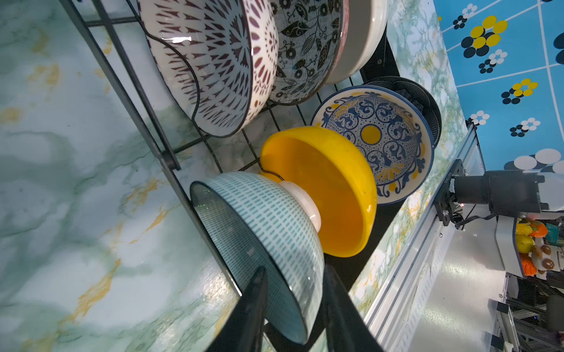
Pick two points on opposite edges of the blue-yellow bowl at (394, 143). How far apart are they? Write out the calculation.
Actual span: about 11.3 cm
Edges: (341, 90), (422, 184)
Span in pixels = sqrt((422 - 341)^2 + (184 - 90)^2) = 124 px
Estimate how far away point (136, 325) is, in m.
0.15
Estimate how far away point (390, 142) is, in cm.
22.6
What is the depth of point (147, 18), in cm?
14.4
